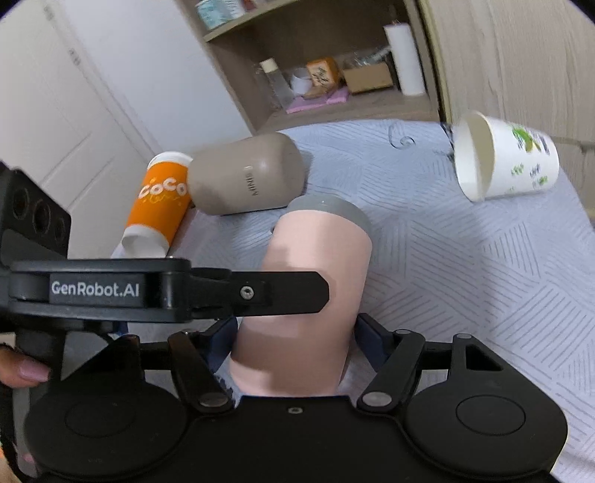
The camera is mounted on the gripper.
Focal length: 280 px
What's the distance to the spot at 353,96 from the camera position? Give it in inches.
about 24.7 in
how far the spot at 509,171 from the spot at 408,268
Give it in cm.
about 10.6 cm
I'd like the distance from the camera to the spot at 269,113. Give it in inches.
about 29.2 in
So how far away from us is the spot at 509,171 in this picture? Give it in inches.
about 5.7 in
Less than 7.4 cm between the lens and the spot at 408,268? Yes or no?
no
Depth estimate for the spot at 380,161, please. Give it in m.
about 0.267 m
